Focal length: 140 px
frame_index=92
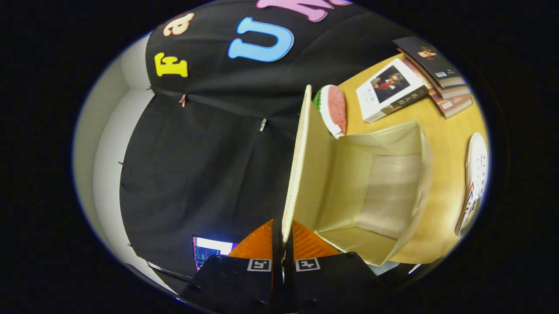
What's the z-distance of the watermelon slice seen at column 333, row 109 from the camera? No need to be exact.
The camera is 48 centimeters from the watermelon slice seen at column 333, row 109.
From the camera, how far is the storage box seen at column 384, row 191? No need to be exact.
Somewhere near 31 centimeters.
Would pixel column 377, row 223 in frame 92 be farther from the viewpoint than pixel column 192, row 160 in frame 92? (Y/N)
N
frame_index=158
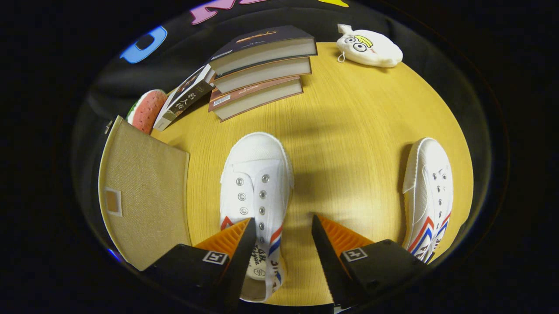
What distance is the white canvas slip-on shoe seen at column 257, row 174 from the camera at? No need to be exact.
Around 14 centimeters.
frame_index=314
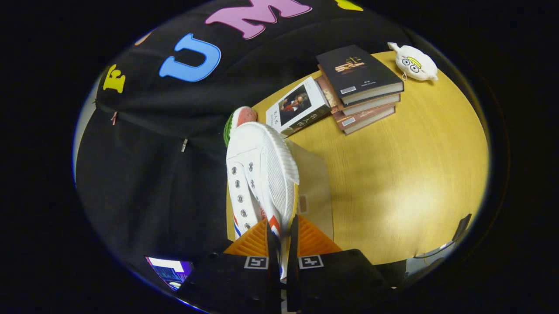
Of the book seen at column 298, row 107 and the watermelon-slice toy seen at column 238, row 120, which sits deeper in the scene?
The watermelon-slice toy is further away.
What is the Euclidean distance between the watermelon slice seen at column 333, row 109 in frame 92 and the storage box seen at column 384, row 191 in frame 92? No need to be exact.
Around 37 centimeters.
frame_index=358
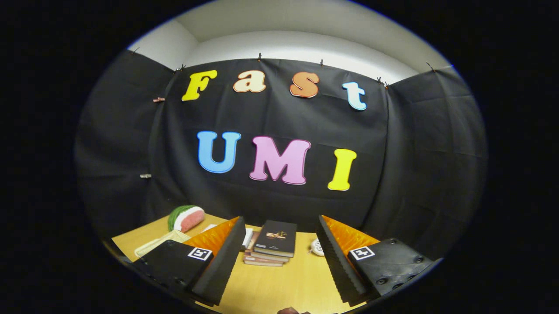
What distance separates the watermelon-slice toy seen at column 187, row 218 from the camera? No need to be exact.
Depth: 58 centimeters.
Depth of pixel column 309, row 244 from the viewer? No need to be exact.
Its depth is about 65 centimeters.
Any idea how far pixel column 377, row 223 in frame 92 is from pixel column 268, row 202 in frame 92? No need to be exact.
Just about 88 centimeters.
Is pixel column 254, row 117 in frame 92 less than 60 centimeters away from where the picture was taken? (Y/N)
N
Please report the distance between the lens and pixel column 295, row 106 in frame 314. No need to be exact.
44 centimeters or so.
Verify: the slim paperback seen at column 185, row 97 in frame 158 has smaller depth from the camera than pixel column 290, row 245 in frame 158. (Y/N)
N
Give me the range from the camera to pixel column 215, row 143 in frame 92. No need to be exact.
The depth is 98 centimeters.
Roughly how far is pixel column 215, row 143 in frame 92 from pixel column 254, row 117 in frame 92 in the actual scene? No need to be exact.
I get 40 centimeters.
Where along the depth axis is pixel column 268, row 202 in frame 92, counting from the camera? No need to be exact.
Roughly 107 centimeters from the viewpoint.
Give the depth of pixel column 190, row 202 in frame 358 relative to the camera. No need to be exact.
Roughly 94 centimeters from the viewpoint.
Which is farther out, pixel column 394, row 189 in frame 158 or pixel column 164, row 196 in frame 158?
Pixel column 164, row 196 in frame 158 lies farther out.
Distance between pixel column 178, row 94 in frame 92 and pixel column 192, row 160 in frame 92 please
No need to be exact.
Estimated: 71 centimeters.
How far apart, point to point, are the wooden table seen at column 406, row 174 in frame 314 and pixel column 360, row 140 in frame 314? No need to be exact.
I get 17 centimeters.
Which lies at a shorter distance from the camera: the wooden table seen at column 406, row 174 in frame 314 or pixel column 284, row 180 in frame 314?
I'd say pixel column 284, row 180 in frame 314.
